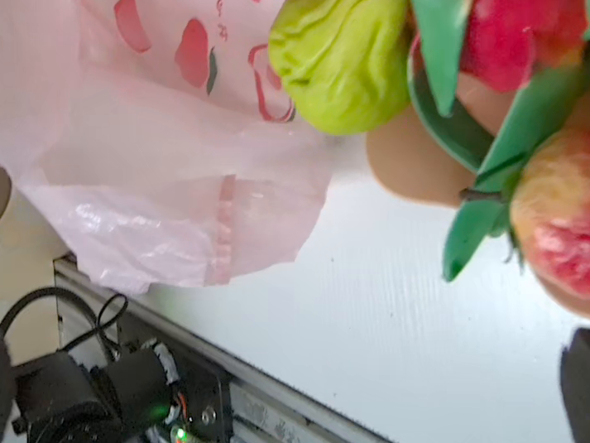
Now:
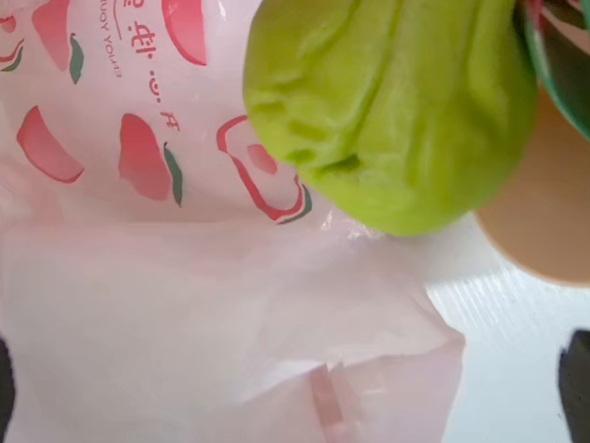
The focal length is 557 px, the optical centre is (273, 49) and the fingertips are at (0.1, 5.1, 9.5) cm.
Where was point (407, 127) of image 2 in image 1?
[334, 74]
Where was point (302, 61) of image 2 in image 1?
[301, 26]
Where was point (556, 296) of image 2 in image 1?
[386, 198]
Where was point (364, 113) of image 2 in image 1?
[319, 60]
